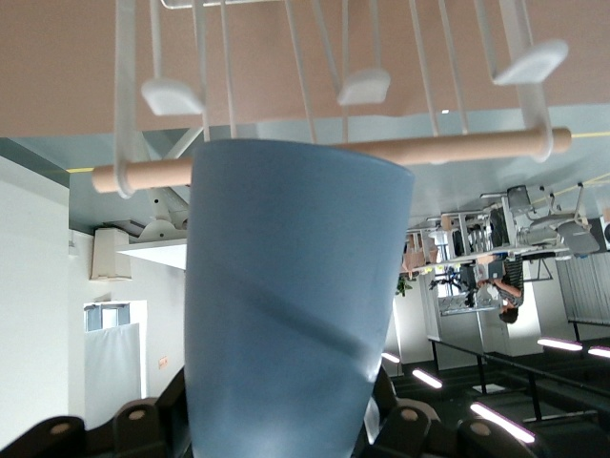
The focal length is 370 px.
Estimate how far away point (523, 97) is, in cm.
19.4
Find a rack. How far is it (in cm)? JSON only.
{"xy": [363, 87], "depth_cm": 18.6}
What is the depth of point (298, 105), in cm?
46.4
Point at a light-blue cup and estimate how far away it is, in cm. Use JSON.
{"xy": [296, 305], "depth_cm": 9.2}
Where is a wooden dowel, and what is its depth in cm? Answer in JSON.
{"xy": [457, 148], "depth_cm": 19.2}
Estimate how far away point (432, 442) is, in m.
0.10
